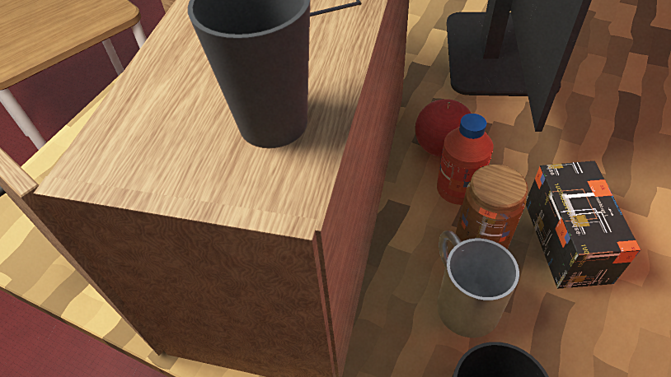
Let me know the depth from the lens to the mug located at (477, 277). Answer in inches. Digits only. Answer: 23.8
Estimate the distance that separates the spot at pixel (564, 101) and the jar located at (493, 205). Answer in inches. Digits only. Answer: 14.2
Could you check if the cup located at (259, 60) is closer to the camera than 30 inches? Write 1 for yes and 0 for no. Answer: 1
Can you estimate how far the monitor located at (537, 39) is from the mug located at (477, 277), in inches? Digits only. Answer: 12.0
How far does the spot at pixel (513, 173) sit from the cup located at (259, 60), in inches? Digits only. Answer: 14.3
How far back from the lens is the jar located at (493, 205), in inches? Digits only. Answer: 21.2
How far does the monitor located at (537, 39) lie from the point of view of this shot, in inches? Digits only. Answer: 25.3
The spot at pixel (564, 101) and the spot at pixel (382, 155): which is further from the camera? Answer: spot at pixel (564, 101)
